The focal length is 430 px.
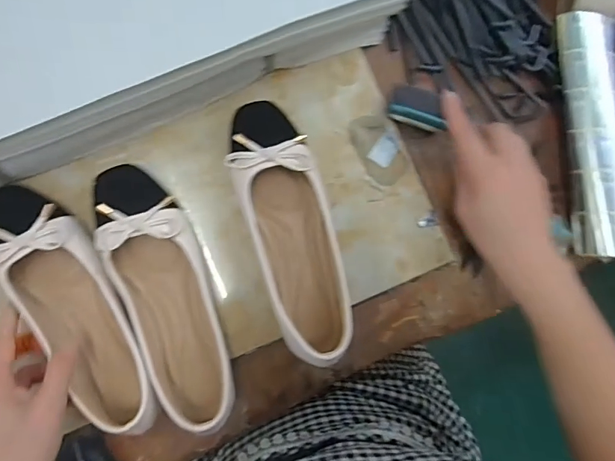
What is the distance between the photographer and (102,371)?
383 mm

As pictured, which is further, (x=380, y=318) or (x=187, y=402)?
(x=380, y=318)

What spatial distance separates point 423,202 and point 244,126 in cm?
19.6

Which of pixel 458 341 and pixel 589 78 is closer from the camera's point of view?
pixel 589 78

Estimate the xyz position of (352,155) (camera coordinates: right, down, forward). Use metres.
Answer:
(0.044, -0.077, 0.447)

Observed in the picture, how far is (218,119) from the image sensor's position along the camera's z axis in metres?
0.418

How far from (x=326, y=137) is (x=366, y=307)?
176 mm

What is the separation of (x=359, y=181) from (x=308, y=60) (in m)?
0.133

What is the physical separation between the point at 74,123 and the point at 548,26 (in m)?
0.481

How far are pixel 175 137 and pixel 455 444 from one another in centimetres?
44.2

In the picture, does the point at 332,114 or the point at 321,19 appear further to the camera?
the point at 332,114

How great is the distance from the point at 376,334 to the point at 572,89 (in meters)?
0.316

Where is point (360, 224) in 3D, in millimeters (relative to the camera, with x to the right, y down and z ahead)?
(52, -6, 443)

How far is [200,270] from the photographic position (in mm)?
383

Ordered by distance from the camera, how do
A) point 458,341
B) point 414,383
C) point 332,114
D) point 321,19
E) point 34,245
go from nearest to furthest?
point 34,245 < point 321,19 < point 332,114 < point 414,383 < point 458,341

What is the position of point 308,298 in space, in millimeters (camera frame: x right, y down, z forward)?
(1, 64, 414)

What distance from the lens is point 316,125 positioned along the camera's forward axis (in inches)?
17.28

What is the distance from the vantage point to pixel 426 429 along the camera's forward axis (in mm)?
456

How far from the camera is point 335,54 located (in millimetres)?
455

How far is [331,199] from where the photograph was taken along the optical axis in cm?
44.2

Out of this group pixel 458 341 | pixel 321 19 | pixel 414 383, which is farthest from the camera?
pixel 458 341

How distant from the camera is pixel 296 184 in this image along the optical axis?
0.422 metres

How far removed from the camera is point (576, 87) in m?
0.462
